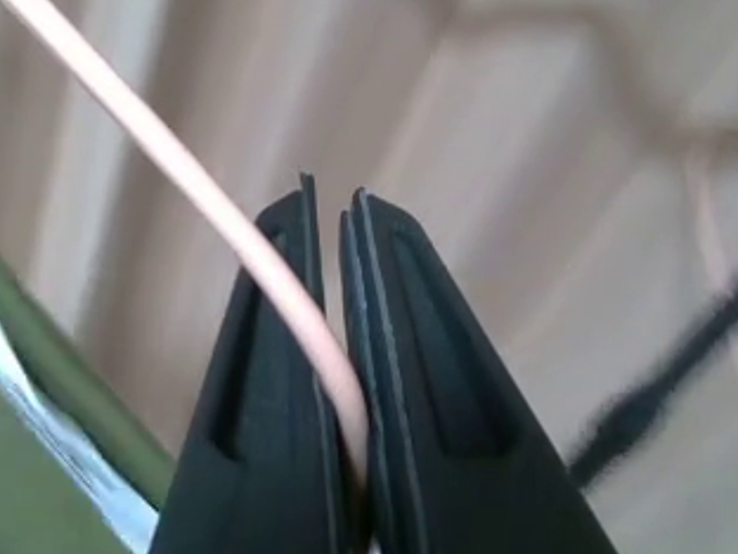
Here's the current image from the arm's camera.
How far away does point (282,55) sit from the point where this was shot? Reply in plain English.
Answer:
About 69.0 centimeters from the camera.
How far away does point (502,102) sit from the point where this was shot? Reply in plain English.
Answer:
About 65.0 centimeters from the camera.
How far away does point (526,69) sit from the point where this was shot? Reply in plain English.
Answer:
About 63.1 centimeters from the camera.
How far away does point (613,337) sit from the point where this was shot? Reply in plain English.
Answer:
About 72.8 centimeters from the camera.
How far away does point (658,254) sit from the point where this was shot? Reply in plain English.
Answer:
About 67.3 centimeters from the camera.
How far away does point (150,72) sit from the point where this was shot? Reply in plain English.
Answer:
About 71.9 centimeters from the camera.
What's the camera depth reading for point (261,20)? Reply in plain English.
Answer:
Close to 66.6 centimeters.
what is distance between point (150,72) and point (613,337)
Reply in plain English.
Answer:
My estimate is 50.2 centimeters.
